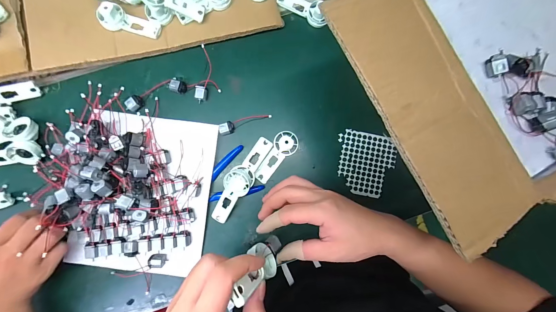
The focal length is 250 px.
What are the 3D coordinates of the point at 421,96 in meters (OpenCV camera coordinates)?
(0.130, -0.054, 0.228)

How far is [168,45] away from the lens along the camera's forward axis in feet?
1.334

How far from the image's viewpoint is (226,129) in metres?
0.404

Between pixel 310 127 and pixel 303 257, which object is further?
pixel 310 127

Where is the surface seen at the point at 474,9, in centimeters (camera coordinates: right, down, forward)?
(24.4, -18.3, 31.3)

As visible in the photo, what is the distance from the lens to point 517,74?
12.20 inches

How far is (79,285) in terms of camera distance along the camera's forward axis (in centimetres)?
39.0

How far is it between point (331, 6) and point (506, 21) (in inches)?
10.33

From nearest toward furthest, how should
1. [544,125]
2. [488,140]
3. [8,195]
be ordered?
[488,140]
[544,125]
[8,195]

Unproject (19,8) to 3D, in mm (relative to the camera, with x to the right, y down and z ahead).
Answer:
(-398, -228, 388)

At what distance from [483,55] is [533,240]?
22.9 cm

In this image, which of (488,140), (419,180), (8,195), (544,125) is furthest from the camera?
(8,195)

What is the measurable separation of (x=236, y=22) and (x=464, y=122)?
35.8 cm

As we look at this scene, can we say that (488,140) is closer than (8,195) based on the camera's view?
Yes

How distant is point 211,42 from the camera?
0.412 metres

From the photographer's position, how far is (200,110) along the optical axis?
42.0cm

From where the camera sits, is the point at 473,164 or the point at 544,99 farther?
the point at 544,99

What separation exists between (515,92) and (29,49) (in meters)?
0.667

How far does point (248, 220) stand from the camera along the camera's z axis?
41.3cm

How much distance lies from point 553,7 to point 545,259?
0.317m

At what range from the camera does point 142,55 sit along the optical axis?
405 mm

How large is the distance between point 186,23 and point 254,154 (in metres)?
0.238

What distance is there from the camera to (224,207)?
38.8 cm
